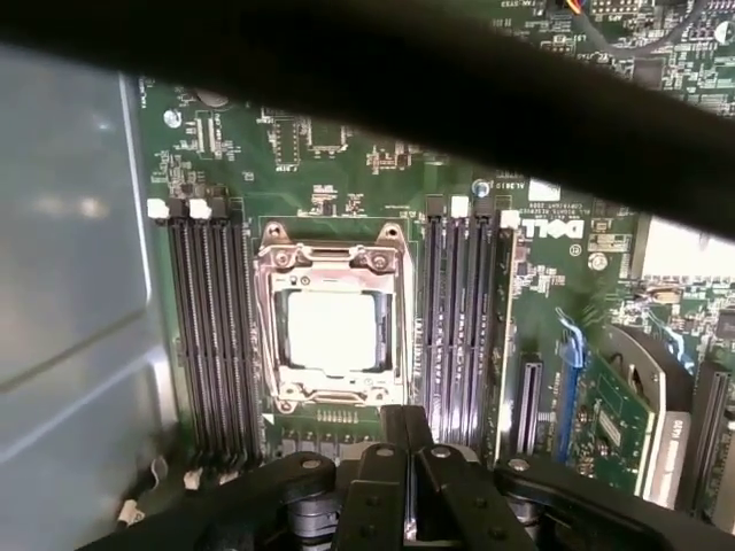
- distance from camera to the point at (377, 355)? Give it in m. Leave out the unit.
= 0.221
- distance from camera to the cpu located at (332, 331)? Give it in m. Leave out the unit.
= 0.219
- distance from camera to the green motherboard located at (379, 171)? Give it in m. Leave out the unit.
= 0.204
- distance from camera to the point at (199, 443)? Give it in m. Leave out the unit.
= 0.252
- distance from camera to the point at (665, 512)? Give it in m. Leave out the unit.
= 0.085
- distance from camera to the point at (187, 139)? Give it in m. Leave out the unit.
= 0.210
